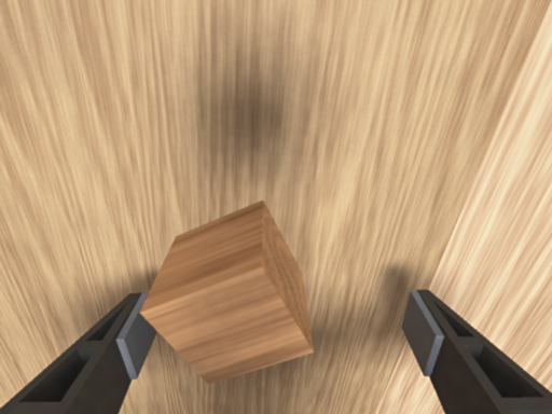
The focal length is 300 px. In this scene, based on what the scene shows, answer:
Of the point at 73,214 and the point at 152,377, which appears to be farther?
the point at 152,377

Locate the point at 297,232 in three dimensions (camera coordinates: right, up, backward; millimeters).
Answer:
(8, -10, -116)

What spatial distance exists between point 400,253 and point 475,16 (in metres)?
0.08

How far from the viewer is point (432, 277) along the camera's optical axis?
0.423ft

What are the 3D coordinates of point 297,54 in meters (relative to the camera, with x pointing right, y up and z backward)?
(0.006, 0.044, -0.087)

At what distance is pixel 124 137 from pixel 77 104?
1.6cm

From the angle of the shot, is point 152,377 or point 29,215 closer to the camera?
point 29,215

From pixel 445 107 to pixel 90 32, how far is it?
10.7 cm

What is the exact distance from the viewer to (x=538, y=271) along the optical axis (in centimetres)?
12.9

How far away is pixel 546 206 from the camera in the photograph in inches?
4.48

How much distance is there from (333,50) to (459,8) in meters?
0.04

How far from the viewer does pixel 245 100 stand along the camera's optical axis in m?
0.09

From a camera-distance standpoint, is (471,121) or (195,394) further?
(195,394)

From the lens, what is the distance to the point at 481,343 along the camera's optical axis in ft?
0.27

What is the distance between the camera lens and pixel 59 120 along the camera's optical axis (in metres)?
0.09

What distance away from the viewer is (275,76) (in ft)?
0.29

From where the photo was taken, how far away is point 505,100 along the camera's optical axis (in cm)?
9.5

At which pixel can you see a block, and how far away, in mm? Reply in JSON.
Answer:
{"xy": [231, 297], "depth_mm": 81}
